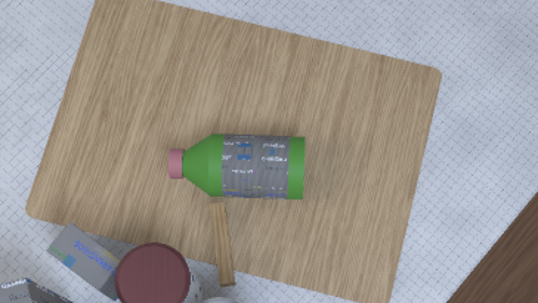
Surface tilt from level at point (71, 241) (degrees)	0°
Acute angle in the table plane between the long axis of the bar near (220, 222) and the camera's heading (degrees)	5°
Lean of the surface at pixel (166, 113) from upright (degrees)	90°
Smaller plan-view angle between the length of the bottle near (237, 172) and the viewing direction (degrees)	85°
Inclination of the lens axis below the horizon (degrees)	73°
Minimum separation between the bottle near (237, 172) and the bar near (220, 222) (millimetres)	5 mm
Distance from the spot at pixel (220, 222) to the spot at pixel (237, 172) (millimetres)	57 mm
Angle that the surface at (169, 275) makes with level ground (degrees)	0°
